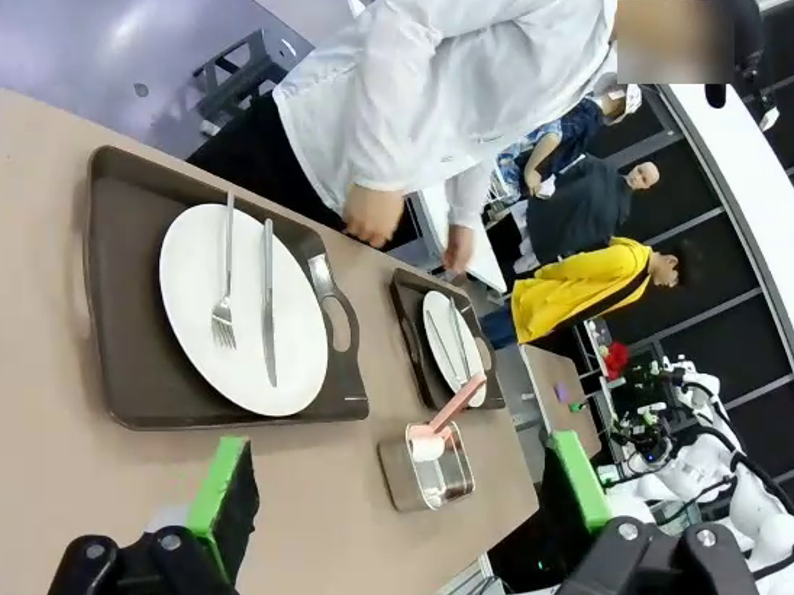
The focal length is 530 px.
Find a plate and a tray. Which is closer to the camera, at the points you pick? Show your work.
Plate: at (193, 243), depth ≈ 53.0 cm
Tray: at (154, 388), depth ≈ 43.7 cm
Comparison: 43.7 < 53.0
Closer to the camera: tray
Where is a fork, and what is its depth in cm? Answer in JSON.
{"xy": [222, 319], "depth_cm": 52.9}
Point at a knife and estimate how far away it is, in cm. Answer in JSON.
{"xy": [267, 232], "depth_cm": 64.3}
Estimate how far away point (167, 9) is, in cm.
208.3
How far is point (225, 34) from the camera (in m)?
2.461
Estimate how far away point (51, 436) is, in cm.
33.1
